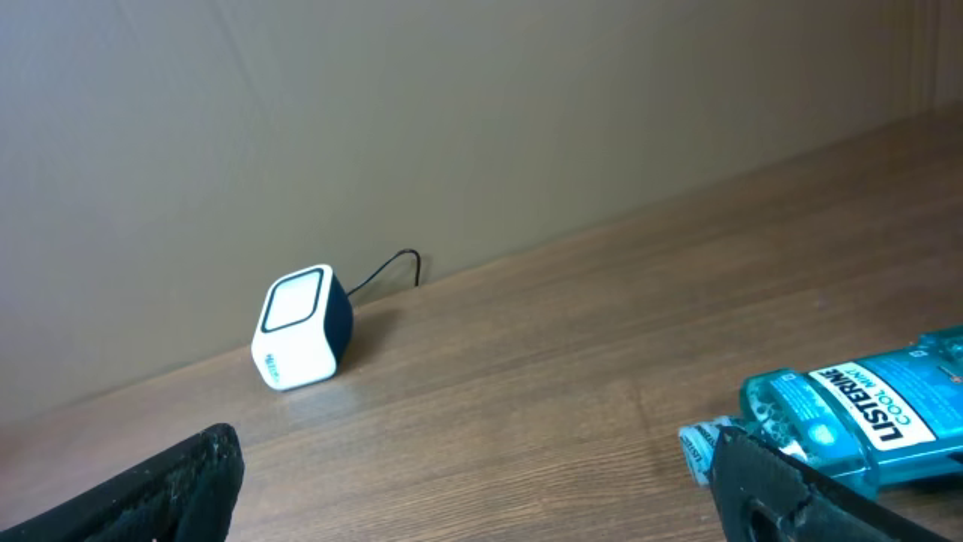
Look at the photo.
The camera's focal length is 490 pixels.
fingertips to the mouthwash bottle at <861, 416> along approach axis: 0.110 m
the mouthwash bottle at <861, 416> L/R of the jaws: right
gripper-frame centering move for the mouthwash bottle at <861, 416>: 0.183 m to the right, then 0.088 m down
